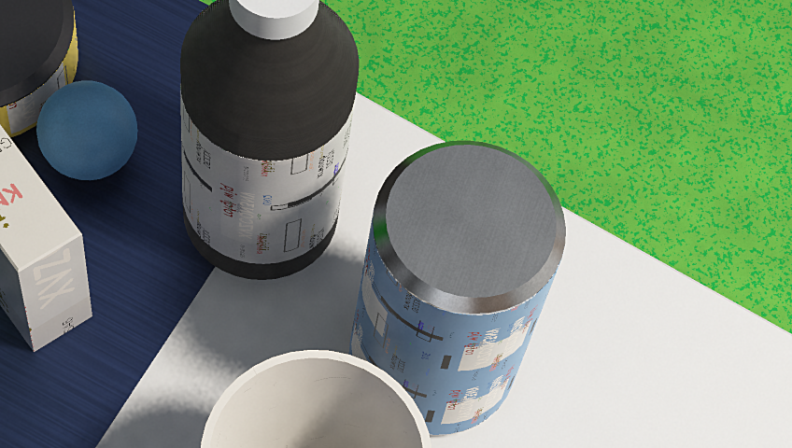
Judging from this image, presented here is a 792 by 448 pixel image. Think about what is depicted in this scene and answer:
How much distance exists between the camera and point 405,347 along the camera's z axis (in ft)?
2.161

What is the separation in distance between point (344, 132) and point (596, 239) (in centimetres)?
14.5

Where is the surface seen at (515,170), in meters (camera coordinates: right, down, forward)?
(0.041, -0.018, 0.642)

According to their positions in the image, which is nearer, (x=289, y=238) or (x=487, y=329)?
(x=487, y=329)

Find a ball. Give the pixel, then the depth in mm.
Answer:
(87, 130), 729 mm

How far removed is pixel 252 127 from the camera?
645 mm

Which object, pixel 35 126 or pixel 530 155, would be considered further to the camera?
pixel 530 155

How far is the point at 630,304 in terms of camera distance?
2.492ft

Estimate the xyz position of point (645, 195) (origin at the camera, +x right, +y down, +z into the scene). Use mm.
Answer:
(223, -25, 1677)

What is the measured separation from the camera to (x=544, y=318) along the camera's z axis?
0.753 m

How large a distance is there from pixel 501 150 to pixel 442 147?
21 millimetres

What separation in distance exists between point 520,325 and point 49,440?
19.2 centimetres

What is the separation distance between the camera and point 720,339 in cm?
75.6

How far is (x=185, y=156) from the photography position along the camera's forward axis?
70.0cm

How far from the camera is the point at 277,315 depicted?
74.3cm

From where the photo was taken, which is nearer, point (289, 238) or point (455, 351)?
point (455, 351)

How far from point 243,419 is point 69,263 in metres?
0.088

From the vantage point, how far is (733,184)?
169.0 centimetres
